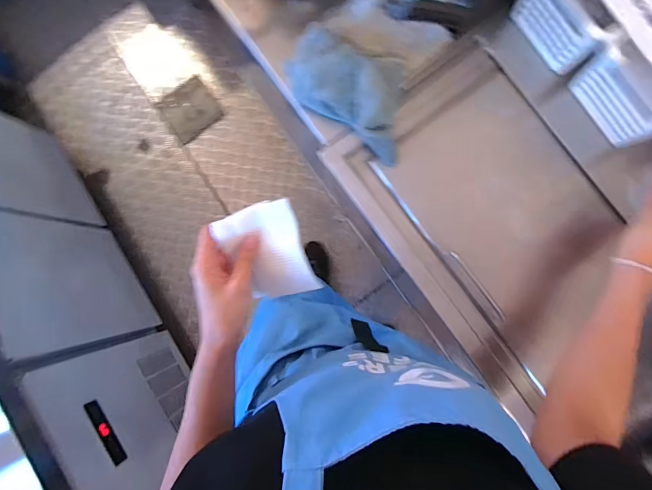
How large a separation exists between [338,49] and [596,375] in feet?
1.72

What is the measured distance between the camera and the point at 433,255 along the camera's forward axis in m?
0.60

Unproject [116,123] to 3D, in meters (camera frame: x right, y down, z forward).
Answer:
(-0.825, -0.477, 1.549)

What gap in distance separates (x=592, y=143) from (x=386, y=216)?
35.4cm

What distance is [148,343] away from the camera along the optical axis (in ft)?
4.17

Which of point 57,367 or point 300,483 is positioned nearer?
point 300,483

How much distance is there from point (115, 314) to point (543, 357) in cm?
111.5

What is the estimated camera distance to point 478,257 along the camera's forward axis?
0.65 meters

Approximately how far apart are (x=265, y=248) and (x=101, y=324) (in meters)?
0.89

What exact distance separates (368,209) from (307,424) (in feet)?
1.25

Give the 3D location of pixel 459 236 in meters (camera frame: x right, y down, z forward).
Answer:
(0.223, -0.014, 0.654)

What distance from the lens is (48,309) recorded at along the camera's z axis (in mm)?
954

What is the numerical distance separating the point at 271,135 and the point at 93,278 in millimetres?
773

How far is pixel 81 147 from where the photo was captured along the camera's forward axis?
1529 mm

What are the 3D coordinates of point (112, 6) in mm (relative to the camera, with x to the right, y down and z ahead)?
(-939, -1046, 1725)

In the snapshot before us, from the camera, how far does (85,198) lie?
1.33m

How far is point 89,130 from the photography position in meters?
1.54

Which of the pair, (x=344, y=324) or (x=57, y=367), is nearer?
(x=344, y=324)

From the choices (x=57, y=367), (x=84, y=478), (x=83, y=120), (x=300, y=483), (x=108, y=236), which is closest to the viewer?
(x=300, y=483)

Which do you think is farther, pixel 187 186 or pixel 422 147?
pixel 187 186

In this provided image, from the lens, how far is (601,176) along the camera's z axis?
633mm

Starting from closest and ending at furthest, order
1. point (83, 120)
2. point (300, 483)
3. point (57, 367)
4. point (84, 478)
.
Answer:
point (300, 483), point (84, 478), point (57, 367), point (83, 120)

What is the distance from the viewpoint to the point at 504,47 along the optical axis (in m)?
0.60
